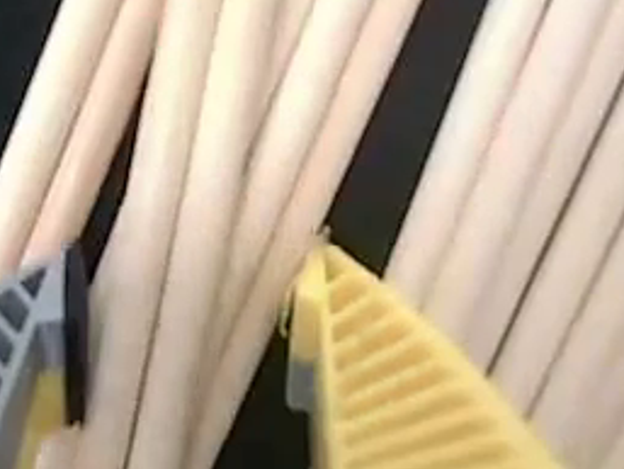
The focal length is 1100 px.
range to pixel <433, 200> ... 12 cm.
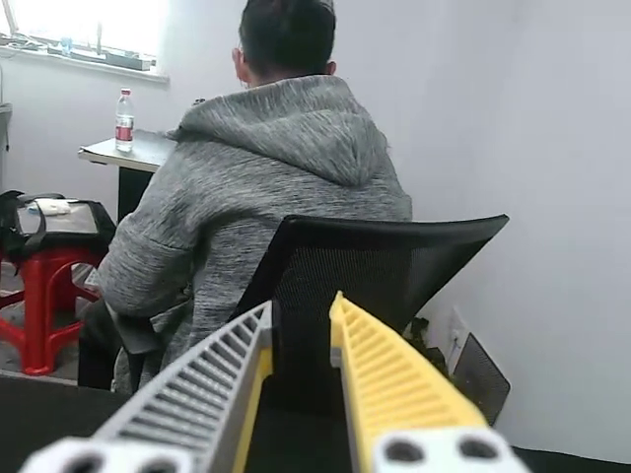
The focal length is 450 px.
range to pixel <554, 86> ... 131 cm.
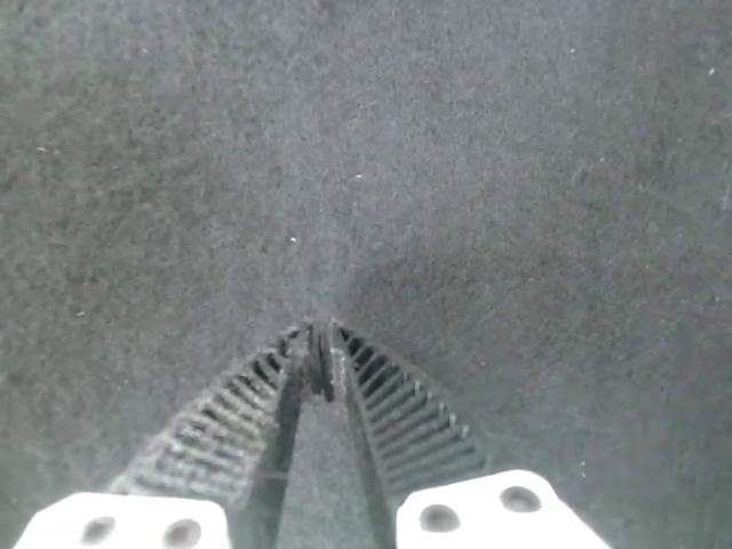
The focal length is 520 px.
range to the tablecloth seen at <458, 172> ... 14 cm.
